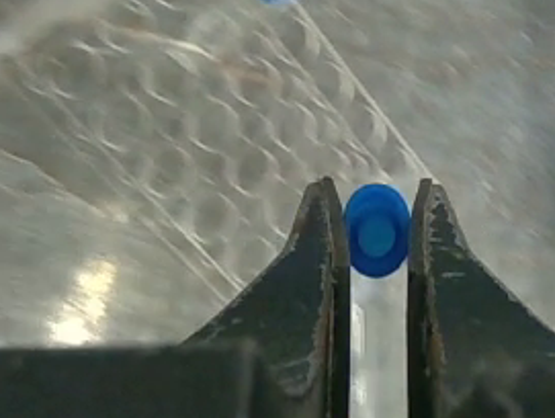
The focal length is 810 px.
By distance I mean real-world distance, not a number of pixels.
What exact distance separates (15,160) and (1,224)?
0.018 metres

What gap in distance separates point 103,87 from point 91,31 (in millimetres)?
17

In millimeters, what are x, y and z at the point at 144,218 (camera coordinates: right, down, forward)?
(-41, 2, 265)

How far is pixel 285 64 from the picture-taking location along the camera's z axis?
0.285 metres

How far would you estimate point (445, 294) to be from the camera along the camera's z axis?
0.308 ft

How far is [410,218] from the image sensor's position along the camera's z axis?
0.125 m

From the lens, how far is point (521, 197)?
1.139 feet

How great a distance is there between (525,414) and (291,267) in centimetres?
7.4

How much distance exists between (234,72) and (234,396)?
24.6cm

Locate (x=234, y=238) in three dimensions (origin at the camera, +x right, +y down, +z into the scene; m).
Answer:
(-0.014, 0.009, 0.280)

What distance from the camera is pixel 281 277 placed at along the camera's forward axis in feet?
0.335

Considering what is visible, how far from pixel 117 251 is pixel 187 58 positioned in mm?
65

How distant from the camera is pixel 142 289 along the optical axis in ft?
0.873

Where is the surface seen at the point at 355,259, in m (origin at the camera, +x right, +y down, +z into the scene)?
(0.011, 0.007, 0.112)

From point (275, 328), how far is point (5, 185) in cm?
17.6

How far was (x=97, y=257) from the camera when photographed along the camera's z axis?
25.8 centimetres

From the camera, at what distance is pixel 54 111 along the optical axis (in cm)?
24.8

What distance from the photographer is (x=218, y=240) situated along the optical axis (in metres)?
0.277
